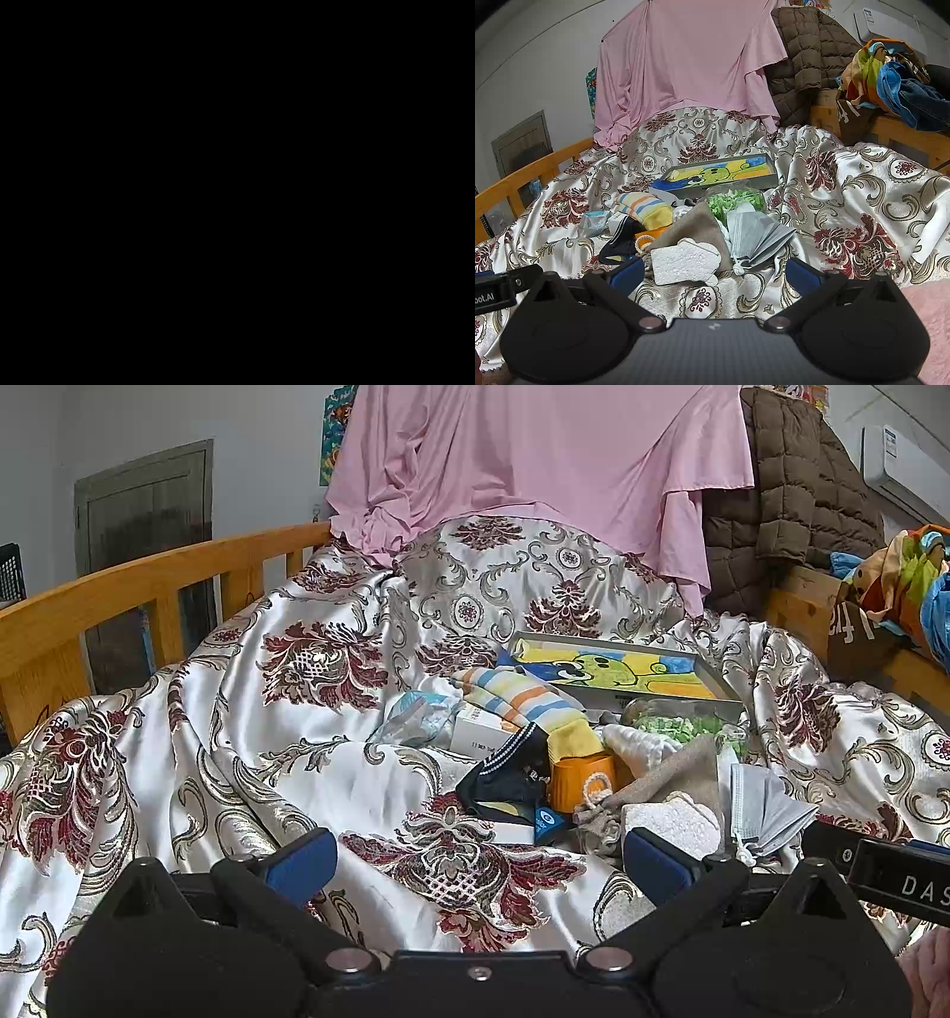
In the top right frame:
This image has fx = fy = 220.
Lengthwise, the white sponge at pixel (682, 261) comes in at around 0.10 m.
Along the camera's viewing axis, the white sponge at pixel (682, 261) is 0.30 m out.
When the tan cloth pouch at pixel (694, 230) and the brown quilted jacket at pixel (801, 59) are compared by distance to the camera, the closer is the tan cloth pouch.
